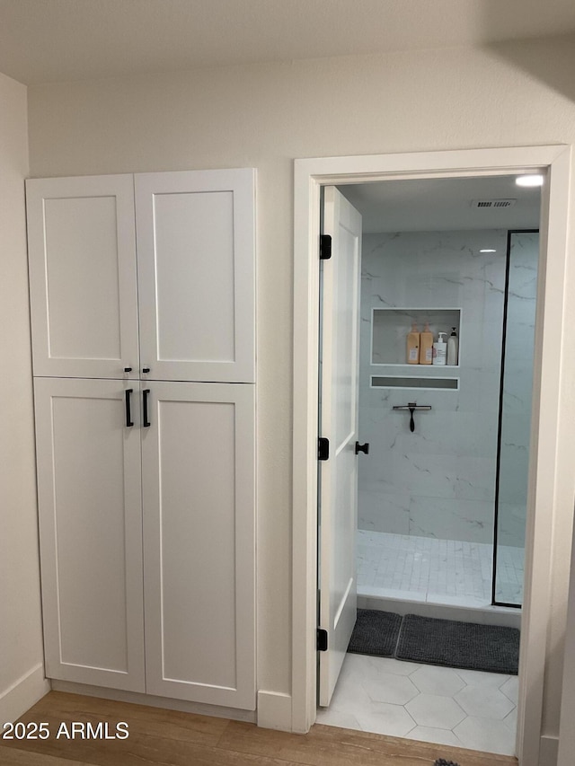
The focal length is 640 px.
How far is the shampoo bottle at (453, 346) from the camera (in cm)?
445.7
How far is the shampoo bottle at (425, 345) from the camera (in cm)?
451.2
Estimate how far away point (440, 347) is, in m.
4.477
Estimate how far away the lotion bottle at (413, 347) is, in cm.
453.5
